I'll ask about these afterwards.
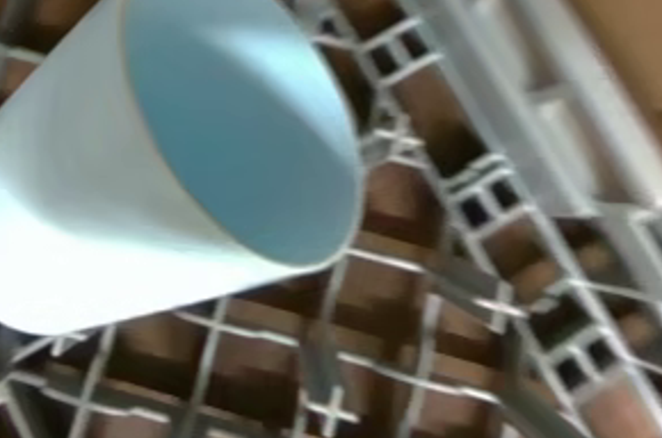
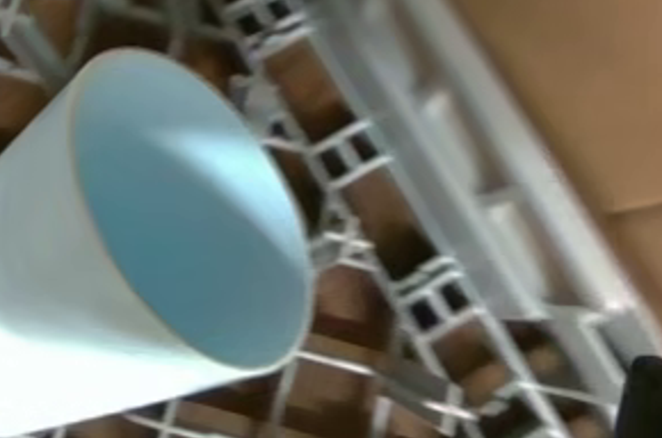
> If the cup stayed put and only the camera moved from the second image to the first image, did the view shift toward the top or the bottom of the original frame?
The bottom
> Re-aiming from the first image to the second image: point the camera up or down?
Up
